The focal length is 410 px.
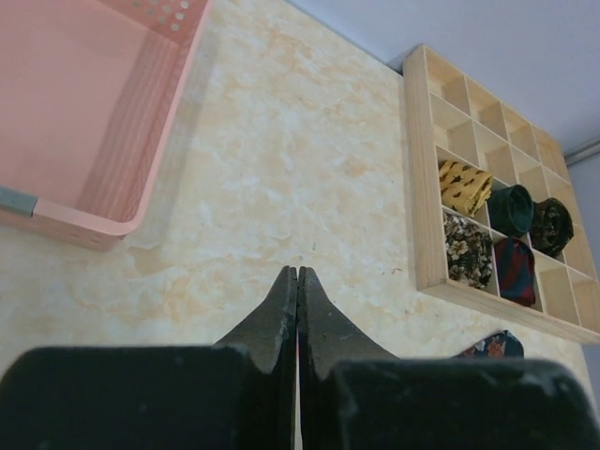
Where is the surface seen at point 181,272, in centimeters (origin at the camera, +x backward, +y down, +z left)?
(-37.7, 4.4, 11.1)

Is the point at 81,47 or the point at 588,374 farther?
the point at 588,374

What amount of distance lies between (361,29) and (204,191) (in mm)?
461

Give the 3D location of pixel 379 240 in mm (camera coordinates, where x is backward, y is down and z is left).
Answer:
(-540, 21, -105)

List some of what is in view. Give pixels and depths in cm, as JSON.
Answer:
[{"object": "bin", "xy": [166, 121], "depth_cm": 32.8}]

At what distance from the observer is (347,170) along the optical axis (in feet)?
1.820

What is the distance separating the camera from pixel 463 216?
57.6 cm

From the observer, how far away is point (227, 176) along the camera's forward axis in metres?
0.444

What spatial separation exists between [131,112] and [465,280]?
44.4 cm

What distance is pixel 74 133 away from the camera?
365mm

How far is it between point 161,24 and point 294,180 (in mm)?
229

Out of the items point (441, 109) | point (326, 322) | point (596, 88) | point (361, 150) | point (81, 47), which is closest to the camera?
point (326, 322)

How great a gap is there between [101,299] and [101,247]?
43mm

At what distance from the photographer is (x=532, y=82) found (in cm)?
77.1

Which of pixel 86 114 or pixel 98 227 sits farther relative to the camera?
pixel 86 114

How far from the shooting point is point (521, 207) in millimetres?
654

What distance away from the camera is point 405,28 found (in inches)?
27.26

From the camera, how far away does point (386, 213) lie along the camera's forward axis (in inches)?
22.37
